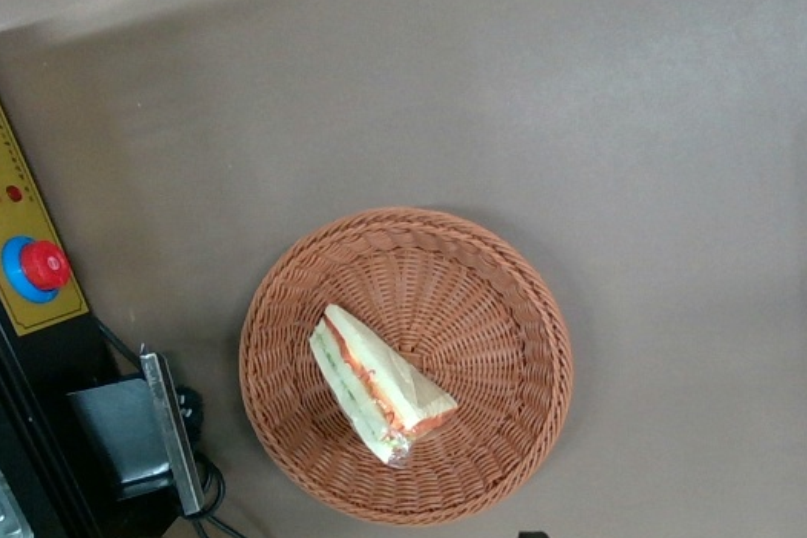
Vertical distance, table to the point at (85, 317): 22 mm
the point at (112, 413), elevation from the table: 56 mm
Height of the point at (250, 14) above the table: 0 mm
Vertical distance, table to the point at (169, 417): 81 mm
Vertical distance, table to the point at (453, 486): 32 mm
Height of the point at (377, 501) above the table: 40 mm
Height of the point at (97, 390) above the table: 60 mm
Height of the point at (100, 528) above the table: 118 mm
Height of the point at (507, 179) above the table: 0 mm
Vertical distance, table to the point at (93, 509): 117 mm
